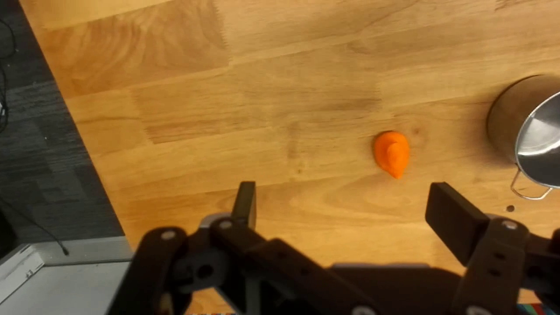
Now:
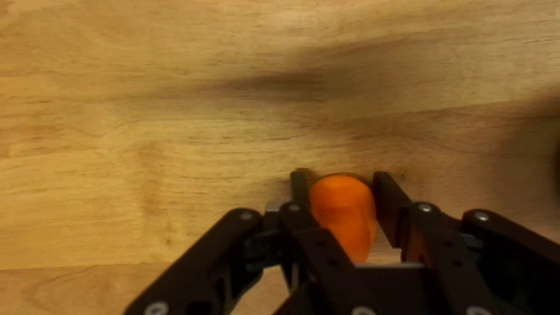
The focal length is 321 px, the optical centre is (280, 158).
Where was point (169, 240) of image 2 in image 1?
[299, 170]
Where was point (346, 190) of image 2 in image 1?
[392, 140]
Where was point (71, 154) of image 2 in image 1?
[252, 130]
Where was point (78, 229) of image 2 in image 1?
[252, 168]
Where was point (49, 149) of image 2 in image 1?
[241, 128]
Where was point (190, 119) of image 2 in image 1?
[315, 110]
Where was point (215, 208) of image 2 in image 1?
[324, 152]
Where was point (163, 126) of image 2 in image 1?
[301, 114]
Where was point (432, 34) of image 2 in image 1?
[430, 69]
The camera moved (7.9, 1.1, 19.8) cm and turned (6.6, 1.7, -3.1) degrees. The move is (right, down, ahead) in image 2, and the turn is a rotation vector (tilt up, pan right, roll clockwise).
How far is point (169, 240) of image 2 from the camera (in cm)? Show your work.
Same point in image 1: (299, 170)
Lens distortion: small
Without the rotation = (299, 170) rotated by (-6.6, -1.7, 3.1) degrees = (288, 208)
Shift in x = 288 − 169 = 119 px
Pixels from centre = 288 − 280 = 8 px
Depth = (focal length × move right − pixels from centre × move ahead) ÷ shift = (321 × 7.9 − 8 × 19.8) ÷ 119 = (2535.9 − 158.4) ÷ 119 = 2377.5 ÷ 119 = 20.0 cm
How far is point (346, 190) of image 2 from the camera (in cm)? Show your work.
Same point in image 1: (392, 140)
Lens distortion: small
Without the rotation = (392, 140) rotated by (-6.6, -1.7, 3.1) degrees = (381, 183)
Shift in x = 381 − 346 = 35 px
Pixels from centre = 381 − 280 = 101 px
Depth = (focal length × move right − pixels from centre × move ahead) ÷ shift = (321 × 7.9 − 101 × 19.8) ÷ 35 = (2535.9 − 1999.8) ÷ 35 = 536.1 ÷ 35 = 15.3 cm
